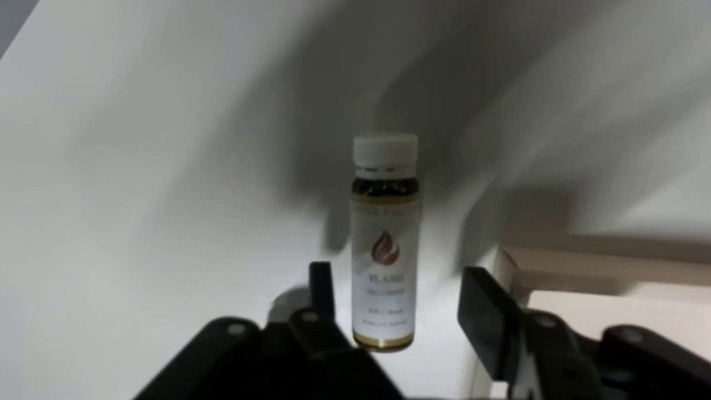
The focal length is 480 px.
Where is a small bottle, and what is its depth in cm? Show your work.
Location: (386, 187)
Edge pixels: (386, 133), (386, 350)
Apparent size = 350 - 133 = 217 px
Actual size: about 7.5 cm
Distance from the camera = focal length * actual size / apparent size = 480 * 7.5 / 217 = 16.6 cm
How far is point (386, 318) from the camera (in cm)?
16.7
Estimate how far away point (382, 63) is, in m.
0.171
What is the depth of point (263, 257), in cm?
19.8
